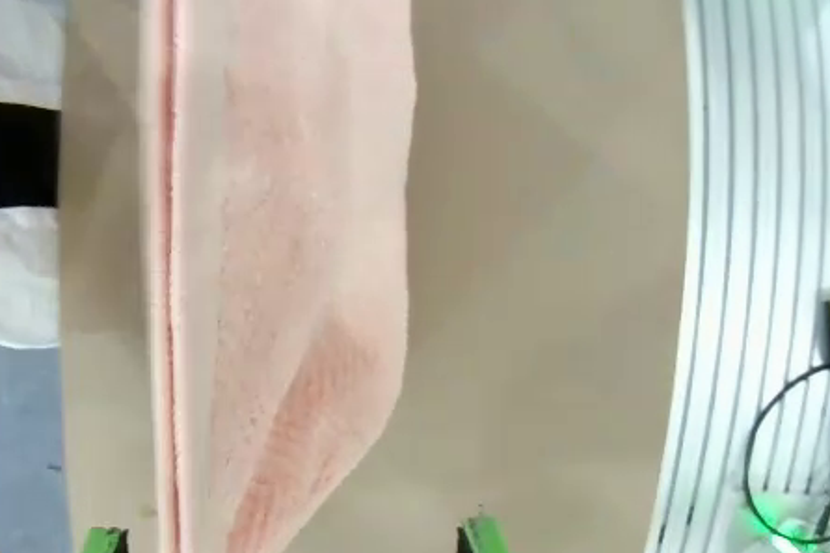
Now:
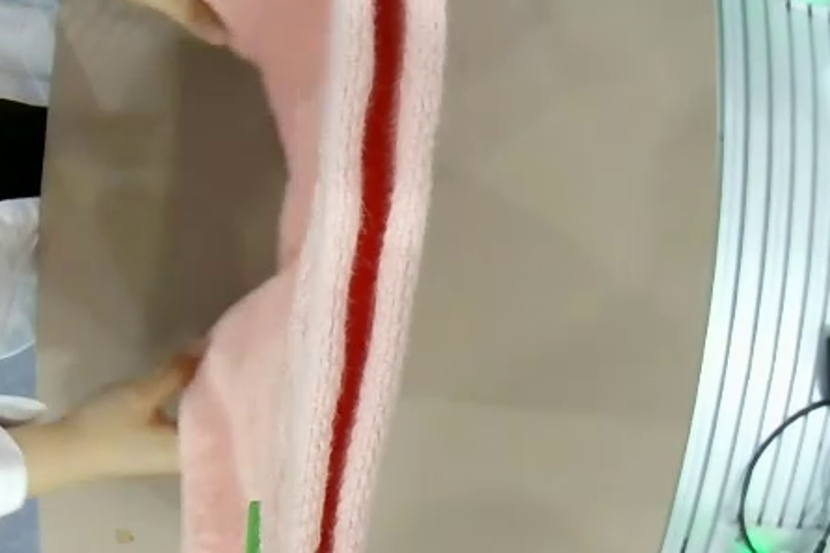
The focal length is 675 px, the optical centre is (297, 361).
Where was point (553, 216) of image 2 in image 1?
[530, 193]
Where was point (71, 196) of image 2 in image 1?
[83, 198]
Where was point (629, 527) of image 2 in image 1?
[622, 491]
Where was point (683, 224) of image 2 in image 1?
[659, 193]
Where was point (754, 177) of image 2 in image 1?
[741, 145]
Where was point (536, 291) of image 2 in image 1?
[517, 264]
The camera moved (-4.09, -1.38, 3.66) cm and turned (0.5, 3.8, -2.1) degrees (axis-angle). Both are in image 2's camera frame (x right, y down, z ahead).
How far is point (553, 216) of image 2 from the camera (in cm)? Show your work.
Match in image 1: (530, 193)
Lens distortion: too large to triangulate
Depth ≈ 49.9 cm
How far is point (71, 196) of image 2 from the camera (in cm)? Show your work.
Match in image 1: (83, 198)
Lens distortion: too large to triangulate
Depth ≈ 58.7 cm
